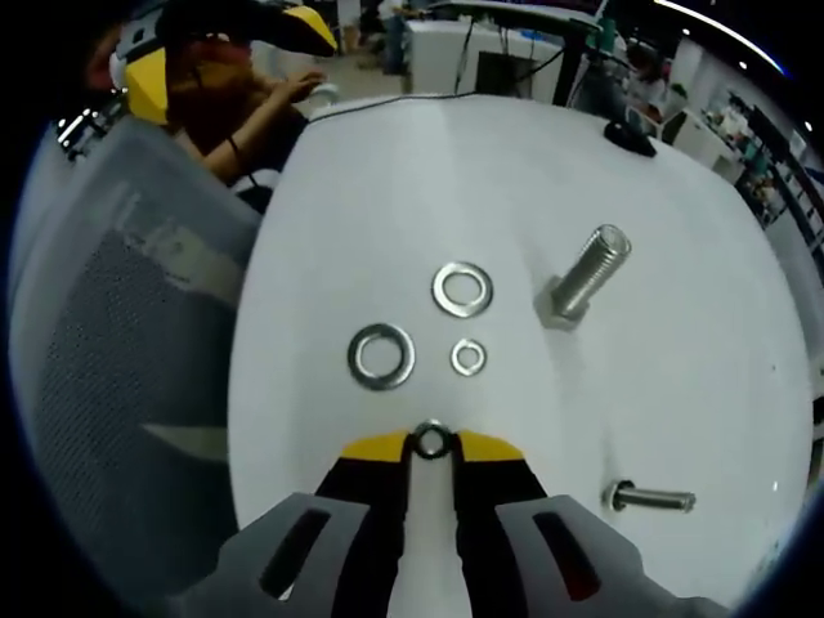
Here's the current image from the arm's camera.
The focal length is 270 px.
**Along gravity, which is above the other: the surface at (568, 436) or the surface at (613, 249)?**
surface at (613, 249)

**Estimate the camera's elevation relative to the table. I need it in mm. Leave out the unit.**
136

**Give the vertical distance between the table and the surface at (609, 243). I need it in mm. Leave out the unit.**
66

